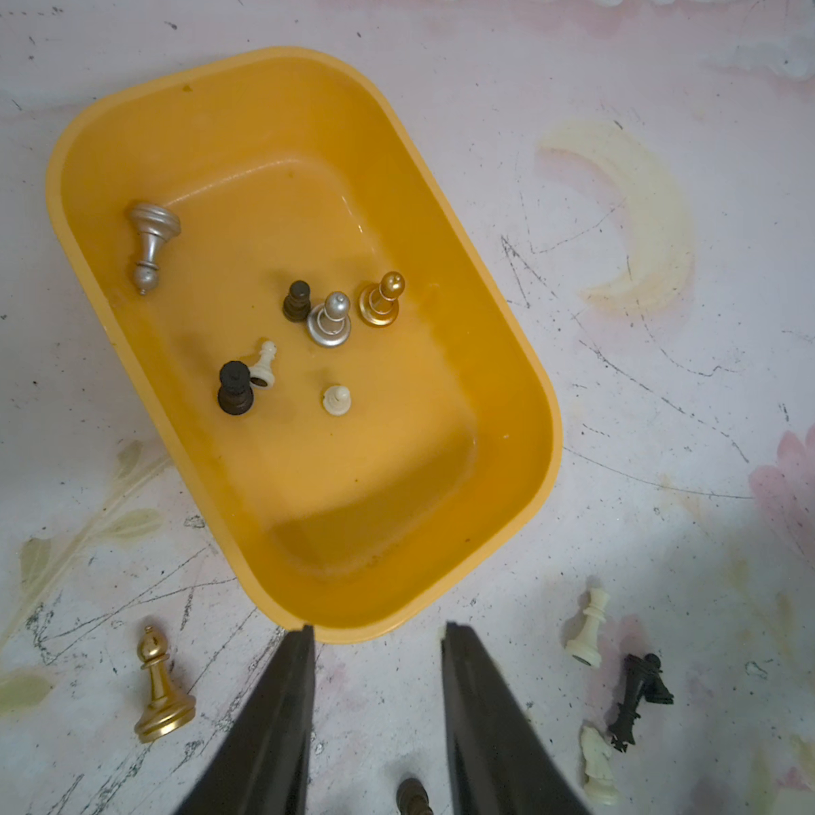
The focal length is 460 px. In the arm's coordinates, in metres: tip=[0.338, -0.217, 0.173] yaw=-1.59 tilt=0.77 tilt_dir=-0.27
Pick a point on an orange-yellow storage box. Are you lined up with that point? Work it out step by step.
Orange-yellow storage box: at (371, 479)
Going straight down, the gripper lands at: (313, 585)
Offset right in the image ≈ 0.032 m
Offset up in the image ≈ 0.050 m
Image right, in the arm's axes = (cos(yaw), sin(yaw)) = (cos(-1.59), sin(-1.59)) = (-0.019, -1.000)
Image up, in the arm's axes = (-sin(yaw), cos(yaw)) = (1.000, -0.019)
Move = offset right · image right + offset up · image up = 0.032 · (-0.019, -1.000) + 0.050 · (1.000, -0.019) = (0.049, -0.033) m
New position = tip + move = (0.338, -0.217) + (0.049, -0.033) = (0.387, -0.250) m
Length of the move = √(0.049² + (-0.033)²) = 0.059 m
Lined up (within 0.02 m)? 0.059 ≥ 0.02, so no
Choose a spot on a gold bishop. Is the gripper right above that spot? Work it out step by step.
Gold bishop: at (161, 688)
Going straight down, the gripper lands at: (313, 585)
Offset right in the image ≈ -0.065 m
Offset up in the image ≈ -0.039 m
Image right, in the arm's axes = (cos(yaw), sin(yaw)) = (cos(-1.59), sin(-1.59)) = (-0.019, -1.000)
Image up, in the arm's axes = (-sin(yaw), cos(yaw)) = (1.000, -0.019)
Move = offset right · image right + offset up · image up = -0.065 · (-0.019, -1.000) + (-0.039) · (1.000, -0.019) = (-0.038, 0.066) m
New position = tip + move = (0.338, -0.217) + (-0.038, 0.066) = (0.300, -0.151) m
Length of the move = √((-0.038)² + 0.066²) = 0.076 m
Lined up (within 0.02 m)? 0.076 ≥ 0.02, so no
